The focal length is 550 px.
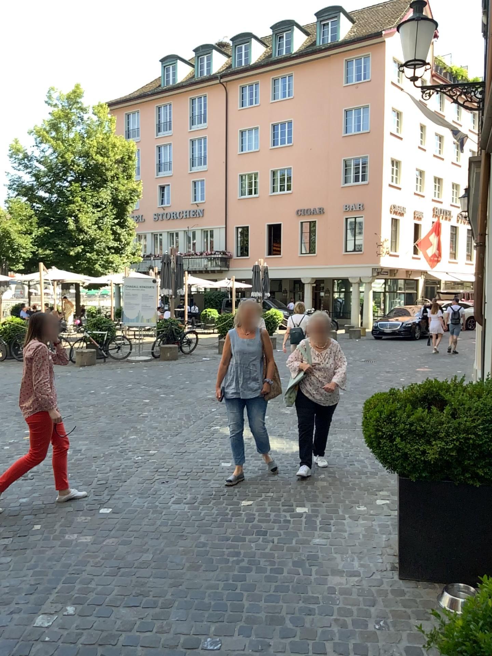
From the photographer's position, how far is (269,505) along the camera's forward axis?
171 inches

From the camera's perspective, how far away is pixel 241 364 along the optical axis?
484cm

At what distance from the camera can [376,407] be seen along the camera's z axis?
3383 mm

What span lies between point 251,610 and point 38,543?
1654 millimetres

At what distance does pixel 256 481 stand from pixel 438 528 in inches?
80.4

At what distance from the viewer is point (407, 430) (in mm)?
3146

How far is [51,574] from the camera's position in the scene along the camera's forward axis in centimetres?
327

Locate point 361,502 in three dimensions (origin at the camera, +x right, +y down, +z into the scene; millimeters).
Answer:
(913, 1407, 4371)

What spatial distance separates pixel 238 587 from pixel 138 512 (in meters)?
1.36

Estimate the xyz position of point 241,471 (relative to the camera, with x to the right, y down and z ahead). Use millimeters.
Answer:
(-54, 1270, 4777)

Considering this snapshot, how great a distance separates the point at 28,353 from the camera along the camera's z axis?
432 centimetres

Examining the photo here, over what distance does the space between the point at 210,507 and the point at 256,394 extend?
3.53 feet

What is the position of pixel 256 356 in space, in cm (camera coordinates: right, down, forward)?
(8, 26, 481)

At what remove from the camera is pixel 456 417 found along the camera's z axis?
3.03m

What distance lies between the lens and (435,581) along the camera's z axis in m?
3.09

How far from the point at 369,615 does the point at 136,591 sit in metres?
1.27

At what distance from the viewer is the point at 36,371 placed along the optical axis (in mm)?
4336
